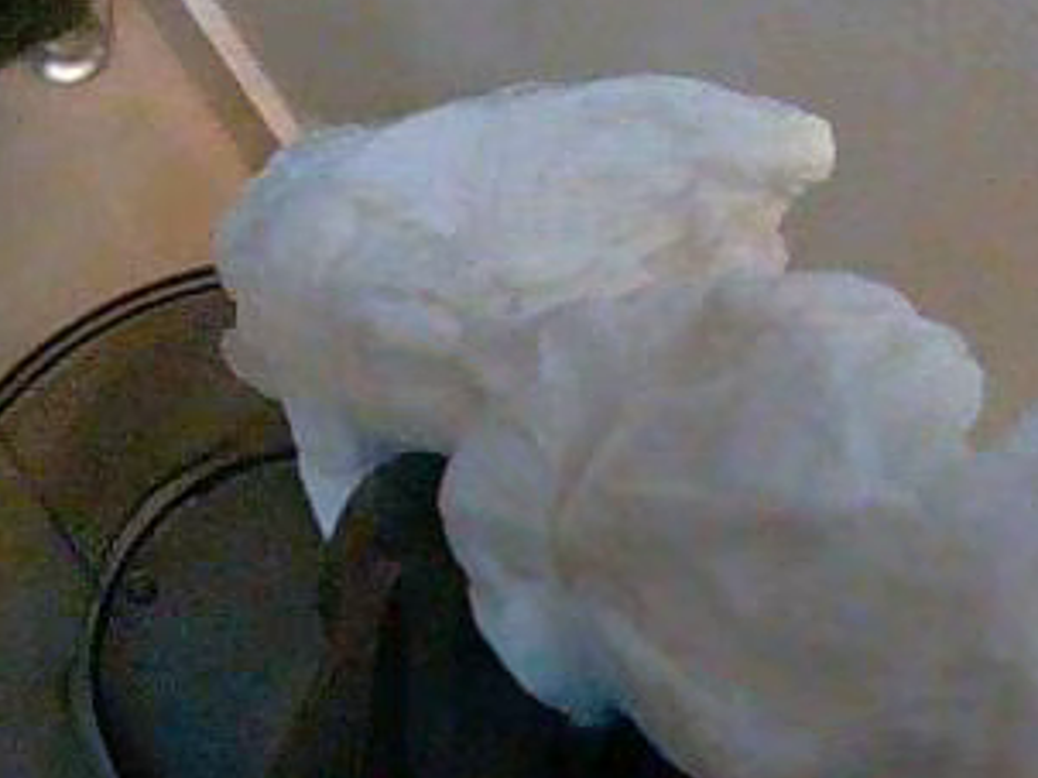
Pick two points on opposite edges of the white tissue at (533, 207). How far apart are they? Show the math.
True span ≈ 3.7 cm
Endpoints: (244, 376), (730, 94)
Span in pixels = √((730 − 244)² + (376 − 94)²) = 562 px
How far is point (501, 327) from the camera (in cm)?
7.6
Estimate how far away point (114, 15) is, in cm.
69.1
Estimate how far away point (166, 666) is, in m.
0.61
